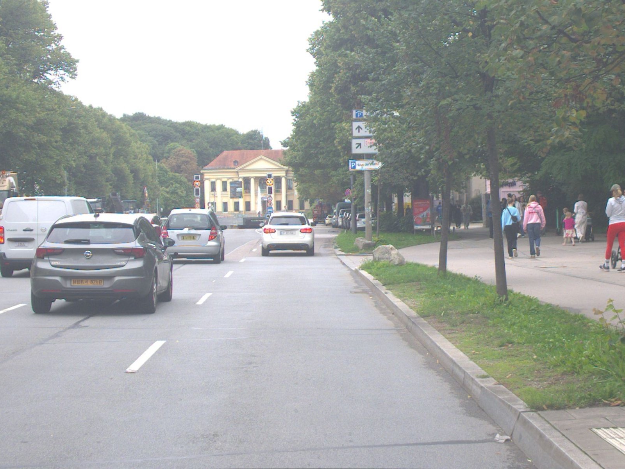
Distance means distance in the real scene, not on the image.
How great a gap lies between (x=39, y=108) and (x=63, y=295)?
4780 cm

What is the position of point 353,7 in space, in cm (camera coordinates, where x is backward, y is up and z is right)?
(-5753, 970, 177)

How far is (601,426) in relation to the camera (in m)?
8.18

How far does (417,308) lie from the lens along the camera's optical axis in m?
17.6

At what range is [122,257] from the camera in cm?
1845

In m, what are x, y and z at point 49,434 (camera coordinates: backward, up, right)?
(-8.98, -1.33, -1.77)

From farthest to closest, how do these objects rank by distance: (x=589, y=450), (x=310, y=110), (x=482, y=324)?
(x=310, y=110) → (x=482, y=324) → (x=589, y=450)

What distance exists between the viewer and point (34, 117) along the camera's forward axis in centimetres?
7513

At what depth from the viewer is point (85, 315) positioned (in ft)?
59.5

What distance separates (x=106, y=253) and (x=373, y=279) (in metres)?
9.41

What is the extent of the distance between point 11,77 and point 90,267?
4493cm

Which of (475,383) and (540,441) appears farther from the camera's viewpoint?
(475,383)

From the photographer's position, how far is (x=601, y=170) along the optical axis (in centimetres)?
4911

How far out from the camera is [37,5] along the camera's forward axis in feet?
249

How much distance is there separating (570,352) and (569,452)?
387 cm

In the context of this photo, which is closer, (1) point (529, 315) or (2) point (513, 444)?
(2) point (513, 444)

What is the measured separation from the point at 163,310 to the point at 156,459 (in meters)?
10.9

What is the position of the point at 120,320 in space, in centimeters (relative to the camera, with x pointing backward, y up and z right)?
(-1765, -112, -253)

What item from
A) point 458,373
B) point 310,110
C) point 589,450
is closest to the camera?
point 589,450

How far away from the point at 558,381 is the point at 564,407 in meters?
1.43

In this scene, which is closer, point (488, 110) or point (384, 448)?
point (384, 448)

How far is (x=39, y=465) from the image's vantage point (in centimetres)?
792

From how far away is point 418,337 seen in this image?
50.4 ft
